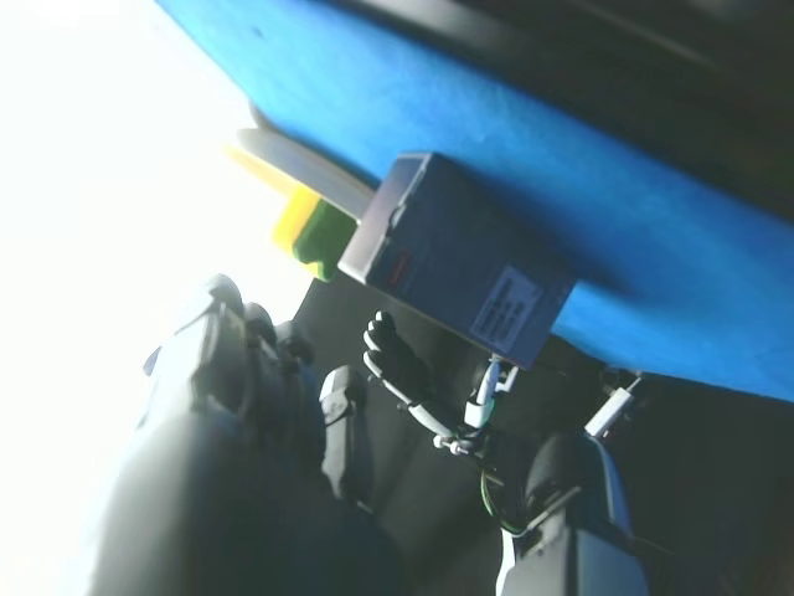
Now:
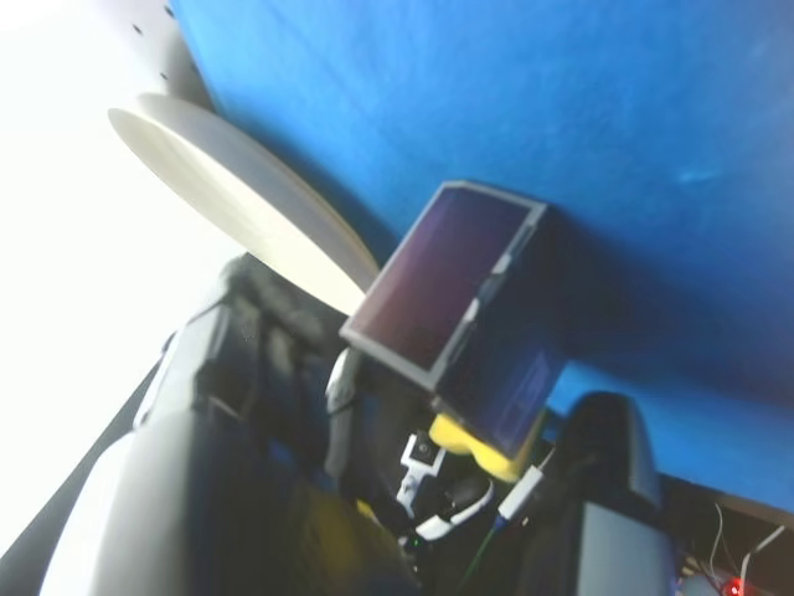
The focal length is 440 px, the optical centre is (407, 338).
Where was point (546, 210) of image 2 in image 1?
[427, 158]
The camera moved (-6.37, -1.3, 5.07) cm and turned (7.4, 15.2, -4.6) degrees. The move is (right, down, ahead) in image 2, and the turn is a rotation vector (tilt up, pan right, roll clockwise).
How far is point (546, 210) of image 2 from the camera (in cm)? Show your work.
Same point in image 1: (427, 158)
Lens distortion: small
Without the rotation = (427, 158) rotated by (-7.4, -15.2, 4.6) degrees = (322, 216)
Parallax in x = 322 - 546 = -224 px
Pixels from centre = 322 - 407 = -85 px
Depth = (focal length * move right - pixels from centre * move ahead) / parallax = (440 * (-6.37) - (-85) * 5.07) / (-224) = (-2802.8 - (-430.95)) / (-224) = -2371.85 / (-224) = 10.6 cm
